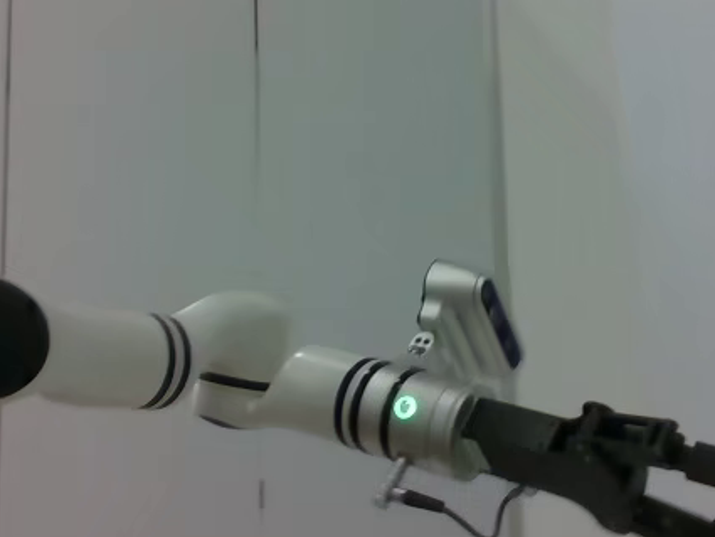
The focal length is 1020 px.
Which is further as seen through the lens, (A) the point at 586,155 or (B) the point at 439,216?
(B) the point at 439,216

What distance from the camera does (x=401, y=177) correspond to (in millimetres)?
1575

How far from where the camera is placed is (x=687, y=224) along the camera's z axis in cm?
98.4

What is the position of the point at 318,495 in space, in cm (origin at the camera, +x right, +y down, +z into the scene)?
(-5.5, 32.8, 148.6)

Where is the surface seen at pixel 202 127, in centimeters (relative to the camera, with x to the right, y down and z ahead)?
(-23.6, -21.6, 156.8)

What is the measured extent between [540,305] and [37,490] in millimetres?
746

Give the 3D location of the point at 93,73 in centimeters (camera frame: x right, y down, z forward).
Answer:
(-39.9, -29.7, 157.0)

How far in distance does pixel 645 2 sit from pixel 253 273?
0.718 metres

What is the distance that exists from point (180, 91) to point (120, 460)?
21.84 inches

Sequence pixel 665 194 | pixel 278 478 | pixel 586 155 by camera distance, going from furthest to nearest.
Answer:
pixel 278 478, pixel 586 155, pixel 665 194

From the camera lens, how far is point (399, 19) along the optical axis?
5.305 feet

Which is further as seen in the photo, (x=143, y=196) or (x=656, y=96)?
(x=143, y=196)

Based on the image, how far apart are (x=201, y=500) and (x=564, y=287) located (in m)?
0.599

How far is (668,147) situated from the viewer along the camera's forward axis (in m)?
1.017

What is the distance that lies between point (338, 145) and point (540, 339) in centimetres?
44.1

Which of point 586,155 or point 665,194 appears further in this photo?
point 586,155

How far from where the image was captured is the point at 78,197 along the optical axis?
60.50 inches

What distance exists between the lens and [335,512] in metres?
1.484

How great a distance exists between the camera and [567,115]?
51.22 inches

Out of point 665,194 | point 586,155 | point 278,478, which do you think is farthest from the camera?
point 278,478

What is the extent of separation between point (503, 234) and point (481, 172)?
0.344 ft

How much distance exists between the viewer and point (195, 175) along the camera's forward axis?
1.554 metres

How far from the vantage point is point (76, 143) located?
1.550 metres
